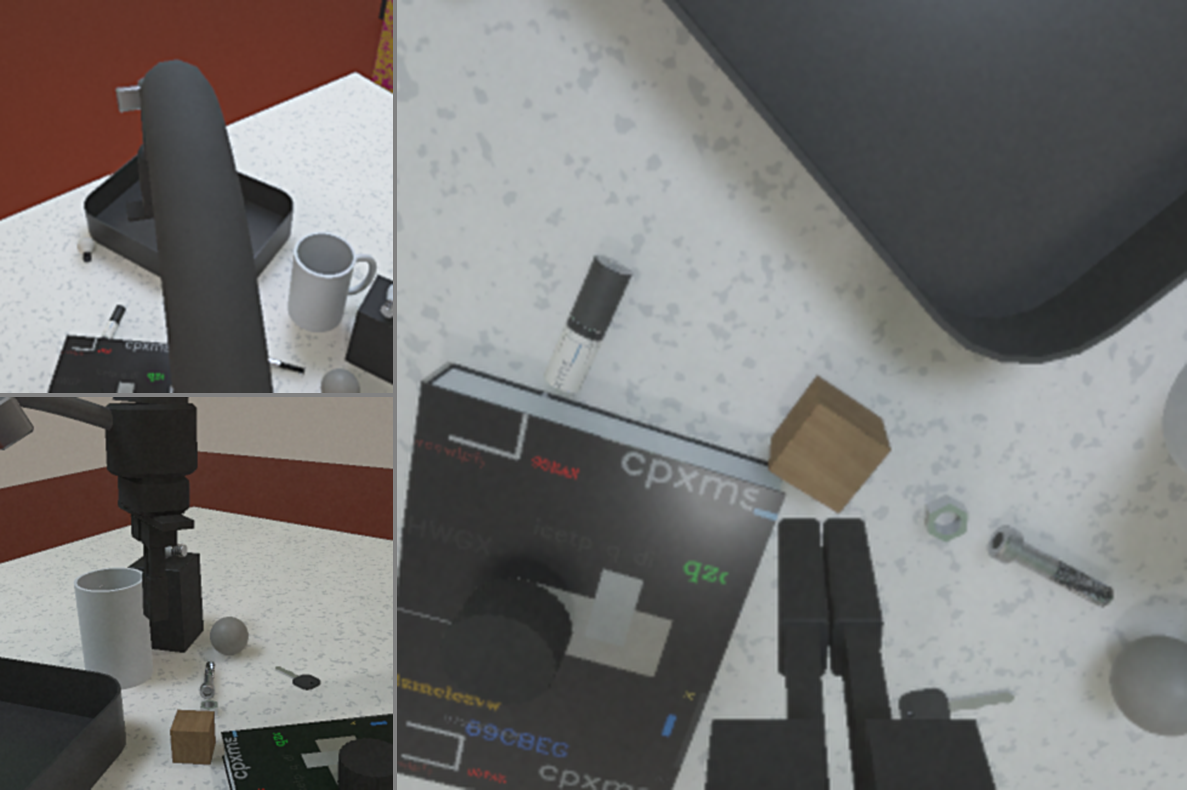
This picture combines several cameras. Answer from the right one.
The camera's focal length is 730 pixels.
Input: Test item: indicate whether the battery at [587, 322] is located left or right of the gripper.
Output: left
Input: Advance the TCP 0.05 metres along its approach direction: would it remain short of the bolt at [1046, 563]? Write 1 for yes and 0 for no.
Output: 1
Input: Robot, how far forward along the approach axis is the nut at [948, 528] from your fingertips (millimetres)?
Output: roughly 123 millimetres
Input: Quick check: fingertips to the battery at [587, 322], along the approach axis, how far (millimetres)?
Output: roughly 122 millimetres
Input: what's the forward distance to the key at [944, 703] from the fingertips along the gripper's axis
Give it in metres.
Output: roughly 0.117 metres
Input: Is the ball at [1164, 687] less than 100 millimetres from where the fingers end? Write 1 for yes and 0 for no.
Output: 0
